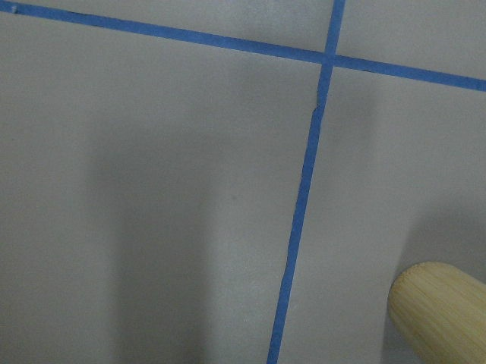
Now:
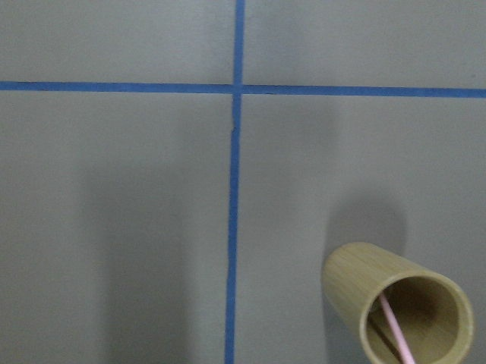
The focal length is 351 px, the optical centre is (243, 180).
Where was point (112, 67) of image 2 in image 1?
[182, 12]
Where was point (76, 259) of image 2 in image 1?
[115, 233]
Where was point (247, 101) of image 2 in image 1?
[338, 77]
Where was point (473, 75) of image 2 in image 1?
out of view
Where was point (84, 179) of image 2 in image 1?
[134, 143]
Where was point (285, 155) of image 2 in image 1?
[373, 148]
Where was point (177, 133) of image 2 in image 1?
[248, 104]
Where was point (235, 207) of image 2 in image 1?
[304, 201]
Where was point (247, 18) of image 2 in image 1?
out of view
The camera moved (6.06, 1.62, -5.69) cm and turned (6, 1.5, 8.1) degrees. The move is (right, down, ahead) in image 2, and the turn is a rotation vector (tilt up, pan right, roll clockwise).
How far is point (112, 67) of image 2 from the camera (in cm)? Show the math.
In image 1: (182, 12)
Lens distortion: small
Without the rotation = (182, 12) rotated by (-6, -1.5, -8.1) degrees = (155, 65)
Disparity in x = 155 - 112 = 43 px
Pixels from centre = 155 - 243 = -88 px
Depth = (focal length × move right - pixels from centre × move ahead) / disparity = (351 × 6.06 - (-88) × (-5.69)) / 43 = (2127.06 - 500.72) / 43 = 1626.34 / 43 = 37.8 cm
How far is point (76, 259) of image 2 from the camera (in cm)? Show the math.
In image 1: (115, 233)
Lens distortion: small
Without the rotation = (115, 233) rotated by (-6, -1.5, -8.1) degrees = (113, 291)
Disparity in x = 113 - 76 = 37 px
Pixels from centre = 113 - 243 = -130 px
Depth = (focal length × move right - pixels from centre × move ahead) / disparity = (351 × 6.06 - (-130) × (-5.69)) / 37 = (2127.06 - 739.7) / 37 = 1387.36 / 37 = 37.5 cm
